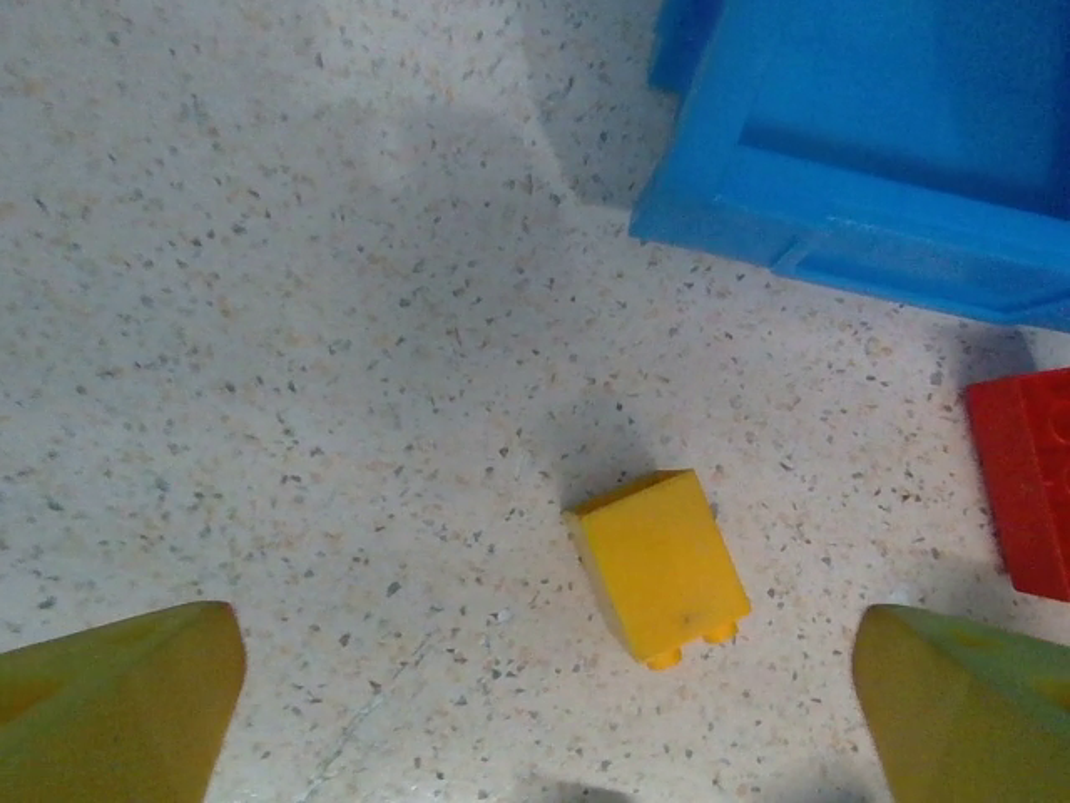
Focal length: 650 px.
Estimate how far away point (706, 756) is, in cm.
18.4
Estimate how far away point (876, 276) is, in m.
0.172
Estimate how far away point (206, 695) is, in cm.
8.5
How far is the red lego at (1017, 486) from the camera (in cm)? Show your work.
Actual size ~ 6.4 cm
Endpoints: (1017, 375), (1017, 589)
Apparent size = 589 - 375 = 214 px
Depth = focal length * actual size / apparent size = 650 * 6.4 / 214 = 19.4 cm
